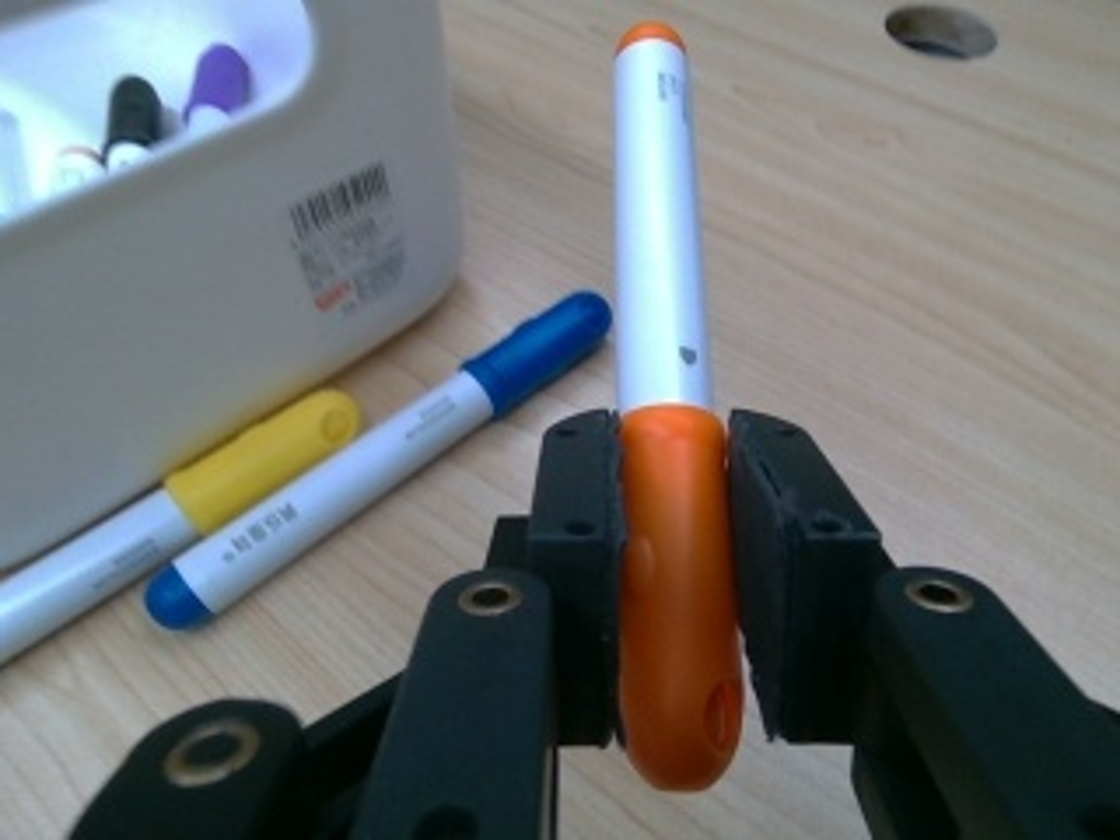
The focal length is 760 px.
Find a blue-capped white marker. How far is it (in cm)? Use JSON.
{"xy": [246, 551], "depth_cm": 16.9}
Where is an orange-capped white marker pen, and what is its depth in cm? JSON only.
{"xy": [677, 610], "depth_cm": 8.8}
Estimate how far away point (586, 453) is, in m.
0.091
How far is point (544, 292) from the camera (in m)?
0.237
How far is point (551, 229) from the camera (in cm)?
25.4
